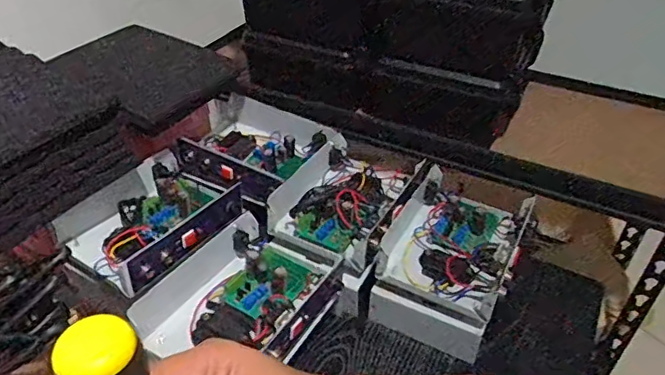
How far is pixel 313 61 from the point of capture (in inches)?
35.61

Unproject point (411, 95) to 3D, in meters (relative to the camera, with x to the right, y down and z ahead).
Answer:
(0.122, -0.143, 0.821)

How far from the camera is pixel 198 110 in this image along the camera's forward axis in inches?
32.59

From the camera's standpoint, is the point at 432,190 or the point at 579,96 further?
the point at 579,96

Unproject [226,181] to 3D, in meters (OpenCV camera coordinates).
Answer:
(-0.157, -0.009, 0.781)

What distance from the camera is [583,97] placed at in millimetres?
1028

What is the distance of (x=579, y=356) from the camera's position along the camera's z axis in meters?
0.955

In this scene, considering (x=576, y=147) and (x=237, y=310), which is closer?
(x=237, y=310)

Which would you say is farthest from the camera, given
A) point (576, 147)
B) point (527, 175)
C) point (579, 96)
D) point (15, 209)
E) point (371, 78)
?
point (576, 147)

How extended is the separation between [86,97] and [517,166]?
1.953 feet

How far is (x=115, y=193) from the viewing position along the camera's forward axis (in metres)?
0.739

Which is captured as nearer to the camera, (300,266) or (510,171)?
(300,266)

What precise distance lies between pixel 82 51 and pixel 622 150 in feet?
3.585

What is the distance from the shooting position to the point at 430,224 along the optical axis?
27.98 inches

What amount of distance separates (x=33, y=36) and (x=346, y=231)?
775mm

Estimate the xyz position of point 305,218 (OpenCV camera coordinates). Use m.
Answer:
(-0.036, 0.041, 0.697)

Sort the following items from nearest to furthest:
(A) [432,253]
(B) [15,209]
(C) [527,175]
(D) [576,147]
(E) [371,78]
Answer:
(B) [15,209] < (A) [432,253] < (C) [527,175] < (E) [371,78] < (D) [576,147]

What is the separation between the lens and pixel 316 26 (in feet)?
2.842

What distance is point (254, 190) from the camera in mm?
765

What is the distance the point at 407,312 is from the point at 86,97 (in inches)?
18.77

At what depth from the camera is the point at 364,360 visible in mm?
652

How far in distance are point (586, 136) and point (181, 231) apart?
0.921 m

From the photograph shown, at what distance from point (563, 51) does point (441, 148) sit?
0.887 feet
